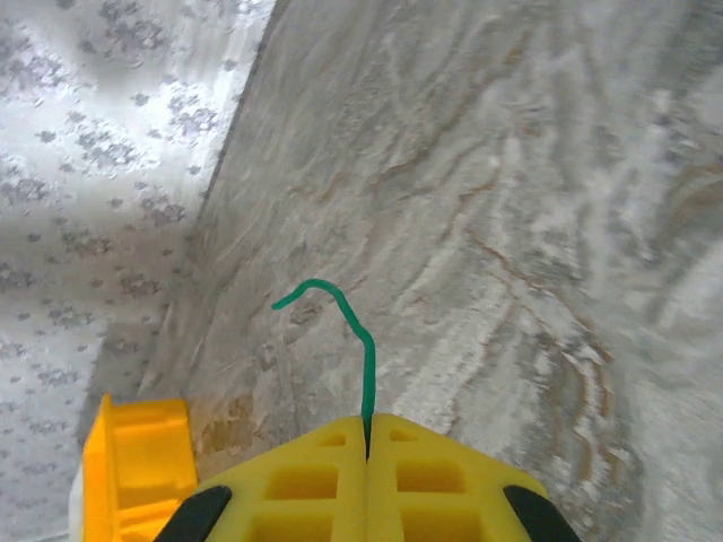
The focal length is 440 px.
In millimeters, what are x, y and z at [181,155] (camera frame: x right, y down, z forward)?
(-187, -120, 453)

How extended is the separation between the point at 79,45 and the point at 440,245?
0.350 metres

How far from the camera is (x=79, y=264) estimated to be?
488 millimetres

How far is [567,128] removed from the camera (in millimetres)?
164

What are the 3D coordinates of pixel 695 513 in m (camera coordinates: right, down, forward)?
(0.095, 0.069, 0.125)

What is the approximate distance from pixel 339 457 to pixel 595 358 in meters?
0.114

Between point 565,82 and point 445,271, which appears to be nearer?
point 565,82

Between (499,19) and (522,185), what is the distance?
78 millimetres

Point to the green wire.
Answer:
(369, 350)

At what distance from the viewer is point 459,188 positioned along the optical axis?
0.666 feet

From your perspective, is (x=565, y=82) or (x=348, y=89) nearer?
(x=565, y=82)

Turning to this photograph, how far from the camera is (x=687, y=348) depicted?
130 millimetres

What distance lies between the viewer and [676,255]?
0.134 m

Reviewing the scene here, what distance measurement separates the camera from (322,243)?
0.288 metres

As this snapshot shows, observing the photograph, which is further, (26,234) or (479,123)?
(26,234)

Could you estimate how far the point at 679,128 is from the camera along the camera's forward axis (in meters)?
0.136

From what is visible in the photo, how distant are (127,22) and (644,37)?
0.379 m

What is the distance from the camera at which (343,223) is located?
272 millimetres
